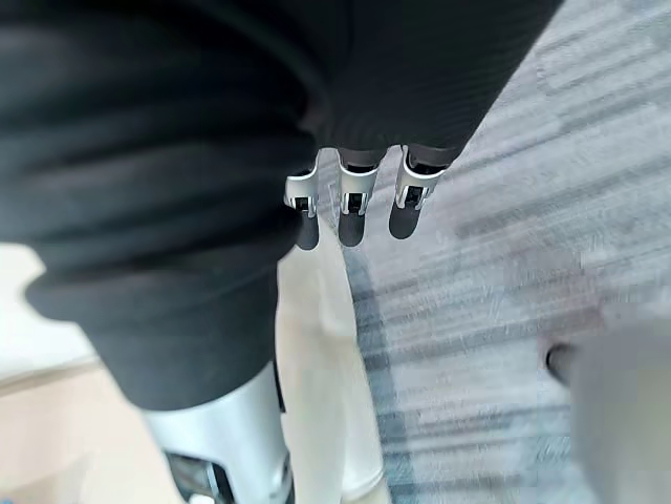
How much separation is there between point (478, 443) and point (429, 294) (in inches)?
9.92

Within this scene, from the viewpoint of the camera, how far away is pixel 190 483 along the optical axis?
68 mm

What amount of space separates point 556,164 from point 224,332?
671 millimetres

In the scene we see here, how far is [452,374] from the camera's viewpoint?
546mm

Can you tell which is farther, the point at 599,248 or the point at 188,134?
the point at 599,248

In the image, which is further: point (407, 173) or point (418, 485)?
point (418, 485)

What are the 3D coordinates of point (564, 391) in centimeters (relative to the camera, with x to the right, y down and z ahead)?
(36.1, 19.3, 48.0)

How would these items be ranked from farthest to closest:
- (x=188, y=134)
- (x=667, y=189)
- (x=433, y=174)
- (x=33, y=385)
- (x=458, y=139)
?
(x=667, y=189)
(x=33, y=385)
(x=433, y=174)
(x=458, y=139)
(x=188, y=134)

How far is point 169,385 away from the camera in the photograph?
0.198 feet

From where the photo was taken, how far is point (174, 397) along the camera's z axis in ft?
0.200

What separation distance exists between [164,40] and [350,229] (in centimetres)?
14.4

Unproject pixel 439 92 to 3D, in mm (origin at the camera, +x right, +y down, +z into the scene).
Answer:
(26, -39, 72)

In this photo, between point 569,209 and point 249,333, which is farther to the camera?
point 569,209

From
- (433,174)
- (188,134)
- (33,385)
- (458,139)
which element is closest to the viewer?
(188,134)

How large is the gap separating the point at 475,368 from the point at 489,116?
477 mm

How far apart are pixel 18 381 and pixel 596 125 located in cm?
90.8

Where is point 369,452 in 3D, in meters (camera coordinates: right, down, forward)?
(0.059, 0.263, 0.445)

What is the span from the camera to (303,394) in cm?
32.5

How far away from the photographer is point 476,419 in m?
0.518

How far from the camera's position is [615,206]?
1.645 feet

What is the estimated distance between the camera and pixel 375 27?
0.052 m

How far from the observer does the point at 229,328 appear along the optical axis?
0.205 ft

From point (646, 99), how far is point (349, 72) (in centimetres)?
74.0
